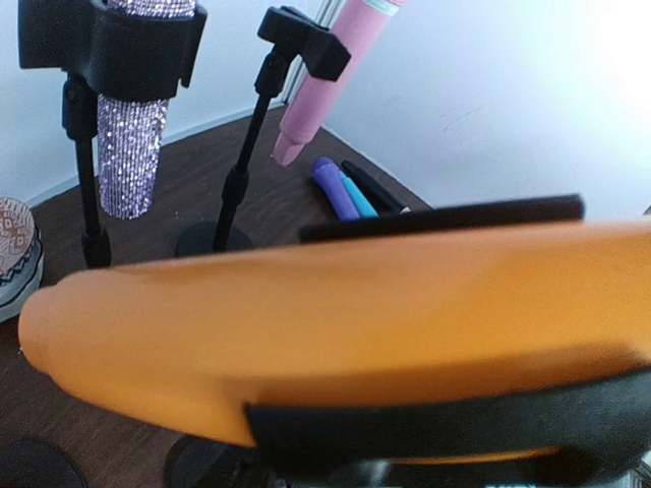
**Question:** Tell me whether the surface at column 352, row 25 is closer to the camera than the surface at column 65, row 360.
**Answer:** no

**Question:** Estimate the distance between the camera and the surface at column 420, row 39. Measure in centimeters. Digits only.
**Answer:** 63.4

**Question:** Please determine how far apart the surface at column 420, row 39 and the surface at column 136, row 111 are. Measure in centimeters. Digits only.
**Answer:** 70.3

